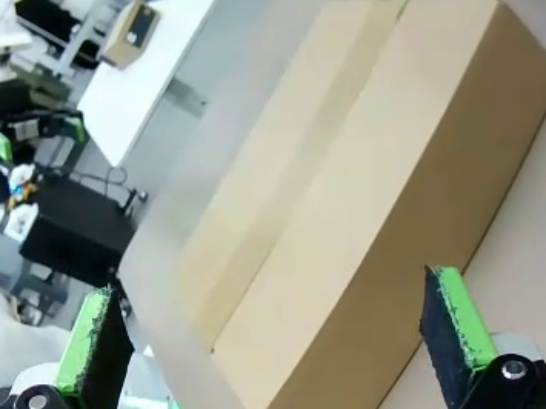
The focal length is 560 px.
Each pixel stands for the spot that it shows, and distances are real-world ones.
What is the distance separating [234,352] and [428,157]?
0.689 feet

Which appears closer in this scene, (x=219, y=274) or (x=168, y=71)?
(x=219, y=274)

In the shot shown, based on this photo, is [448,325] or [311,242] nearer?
[448,325]

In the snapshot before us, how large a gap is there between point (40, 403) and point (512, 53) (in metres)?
0.386

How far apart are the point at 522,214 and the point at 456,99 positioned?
0.359ft

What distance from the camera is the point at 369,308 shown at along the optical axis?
38.6 cm

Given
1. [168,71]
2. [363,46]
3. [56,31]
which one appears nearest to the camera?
[363,46]

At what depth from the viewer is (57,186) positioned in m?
2.981

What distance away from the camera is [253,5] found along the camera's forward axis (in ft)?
10.766

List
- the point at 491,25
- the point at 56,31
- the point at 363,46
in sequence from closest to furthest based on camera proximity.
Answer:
the point at 491,25, the point at 363,46, the point at 56,31

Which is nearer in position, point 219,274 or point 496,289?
point 496,289

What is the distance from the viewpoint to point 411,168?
367 mm

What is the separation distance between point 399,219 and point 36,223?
94.88 inches

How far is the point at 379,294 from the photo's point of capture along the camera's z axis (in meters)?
0.385

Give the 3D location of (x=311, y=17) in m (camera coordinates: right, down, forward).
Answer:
(0.061, -0.289, 0.836)

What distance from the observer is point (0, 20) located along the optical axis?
4759 mm

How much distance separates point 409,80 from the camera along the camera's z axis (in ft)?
1.326

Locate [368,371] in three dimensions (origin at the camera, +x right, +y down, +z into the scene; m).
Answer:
(0.072, 0.126, 0.407)

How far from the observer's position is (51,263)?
2566 mm

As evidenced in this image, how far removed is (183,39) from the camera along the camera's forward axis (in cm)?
152.2

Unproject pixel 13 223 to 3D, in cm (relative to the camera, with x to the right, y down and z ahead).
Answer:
(-122.1, 10.5, 245.2)

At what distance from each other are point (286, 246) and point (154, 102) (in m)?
1.154

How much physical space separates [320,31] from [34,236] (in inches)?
89.87
